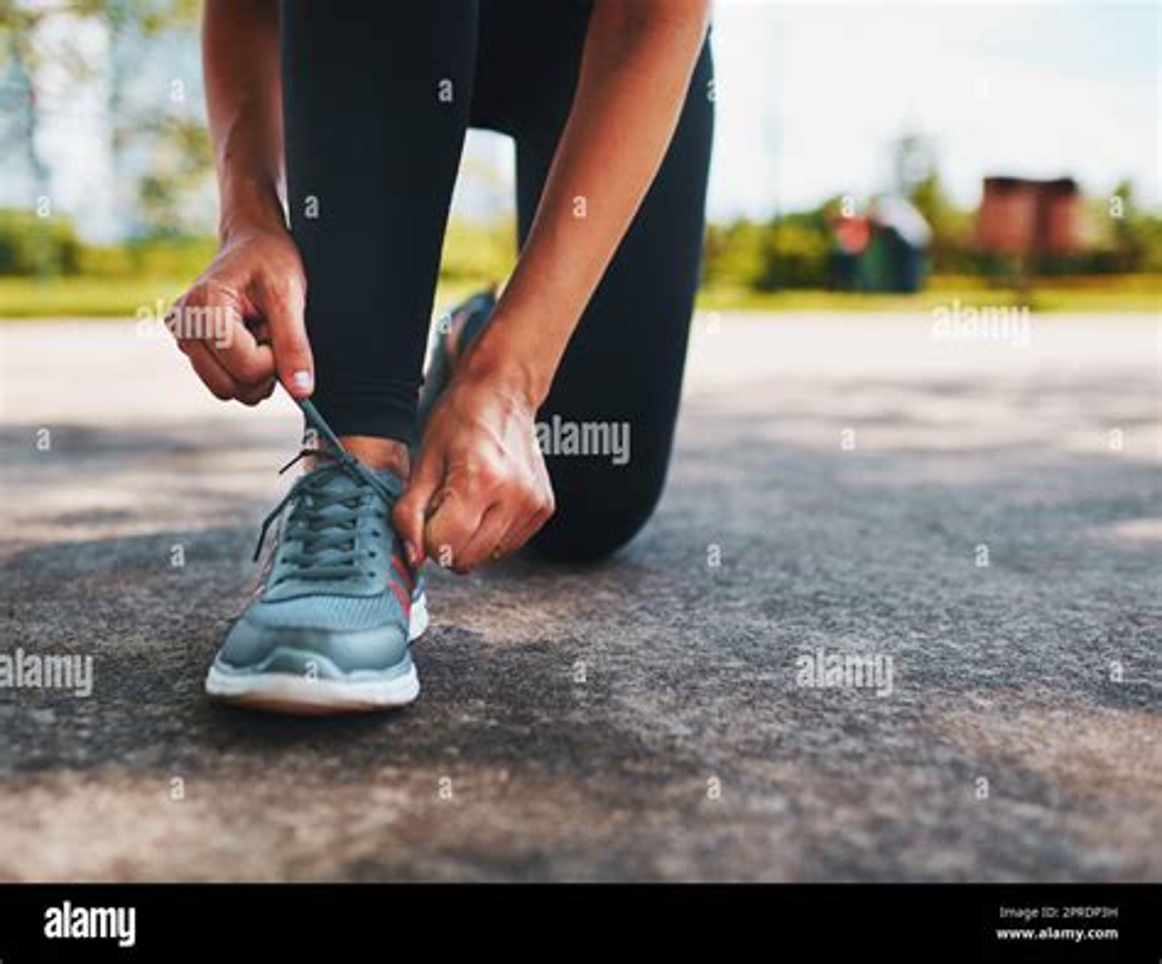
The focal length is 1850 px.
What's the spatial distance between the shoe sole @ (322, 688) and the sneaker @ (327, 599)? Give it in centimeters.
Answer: Approximately 5.7 cm
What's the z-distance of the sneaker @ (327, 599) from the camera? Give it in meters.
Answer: Approximately 0.917 m
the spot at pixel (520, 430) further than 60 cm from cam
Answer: Yep
